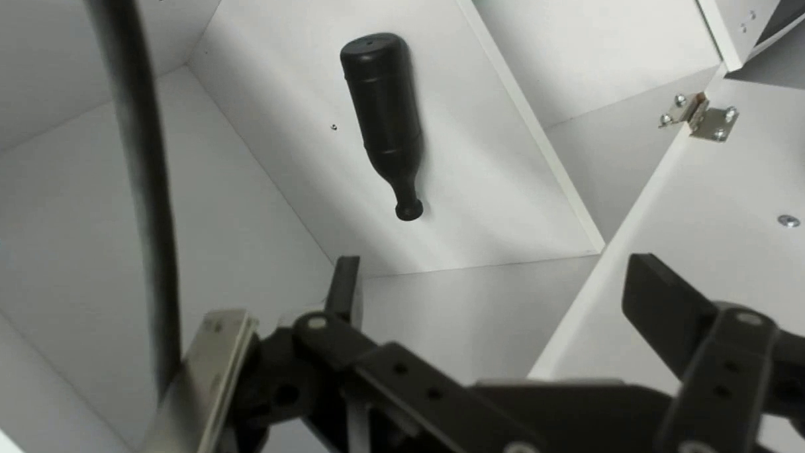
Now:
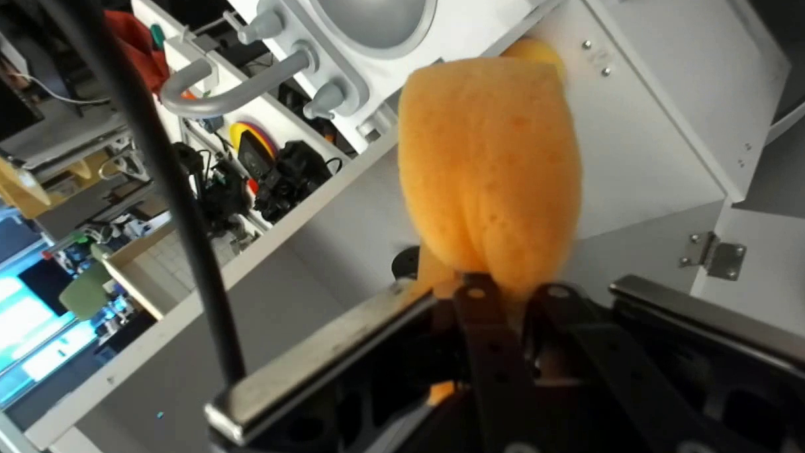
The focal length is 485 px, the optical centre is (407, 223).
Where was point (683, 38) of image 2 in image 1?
out of view
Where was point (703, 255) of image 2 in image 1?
[688, 115]
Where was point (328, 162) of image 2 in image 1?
hidden
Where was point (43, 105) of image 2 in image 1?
out of view
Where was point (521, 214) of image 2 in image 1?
out of view
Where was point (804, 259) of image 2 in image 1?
out of view
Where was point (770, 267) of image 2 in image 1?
[766, 131]
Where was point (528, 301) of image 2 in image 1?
on the gripper
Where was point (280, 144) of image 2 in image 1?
hidden
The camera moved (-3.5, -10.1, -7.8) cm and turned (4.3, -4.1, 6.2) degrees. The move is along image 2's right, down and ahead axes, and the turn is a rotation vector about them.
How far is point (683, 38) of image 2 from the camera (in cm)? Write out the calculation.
Match in image 1: out of view, so can't triangulate
Depth by eye ~ 47.4 cm
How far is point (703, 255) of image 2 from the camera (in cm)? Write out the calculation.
Match in image 1: (688, 115)
Lens distortion: small
Corrected for the turn = (688, 115) rotated by (-4.3, 4.1, -6.2) degrees = (719, 116)
Disparity in y = 116 - 255 = -139 px
Pixels from centre = 116 - 223 = -107 px
Depth = (focal length * move down - pixels from centre * move ahead) / disparity = (485 * (-10.1) - (-107) * (-7.8)) / (-139) = (-4898.5 - 834.6) / (-139) = -5733.1 / (-139) = 41.2 cm
